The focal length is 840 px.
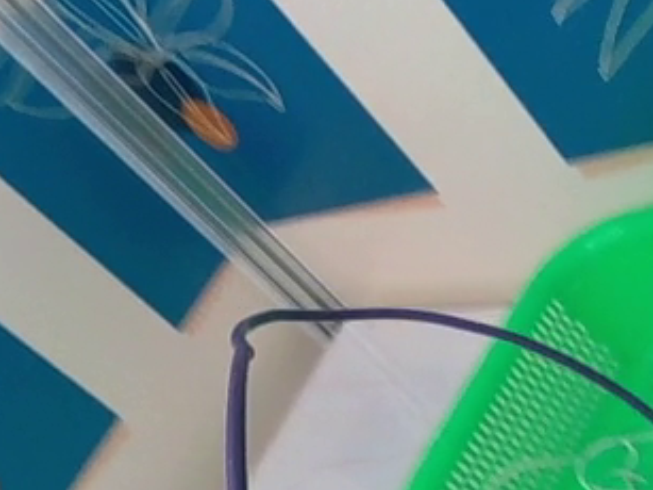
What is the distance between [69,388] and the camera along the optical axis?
773mm

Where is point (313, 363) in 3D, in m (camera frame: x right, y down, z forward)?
(-0.015, 0.135, 0.952)

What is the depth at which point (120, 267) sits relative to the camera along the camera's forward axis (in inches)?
32.33

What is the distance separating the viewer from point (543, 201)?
63.8cm

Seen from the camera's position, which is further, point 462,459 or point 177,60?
point 177,60

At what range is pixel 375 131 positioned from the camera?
67.0 cm

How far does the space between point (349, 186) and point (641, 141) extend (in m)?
0.269

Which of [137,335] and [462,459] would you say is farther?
[137,335]

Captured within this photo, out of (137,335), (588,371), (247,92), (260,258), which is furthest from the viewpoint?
(260,258)

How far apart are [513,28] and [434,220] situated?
22.8 centimetres

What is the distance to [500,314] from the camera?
748mm

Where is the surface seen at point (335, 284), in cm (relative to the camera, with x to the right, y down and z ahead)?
(0.8, 4.4, 91.1)

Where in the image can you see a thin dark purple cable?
(241, 478)

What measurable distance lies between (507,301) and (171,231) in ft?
1.119

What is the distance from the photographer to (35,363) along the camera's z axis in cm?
75.5

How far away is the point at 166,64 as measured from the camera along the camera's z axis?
29.39 inches

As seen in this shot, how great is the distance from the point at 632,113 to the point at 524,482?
0.237 meters

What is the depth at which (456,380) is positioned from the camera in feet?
2.359
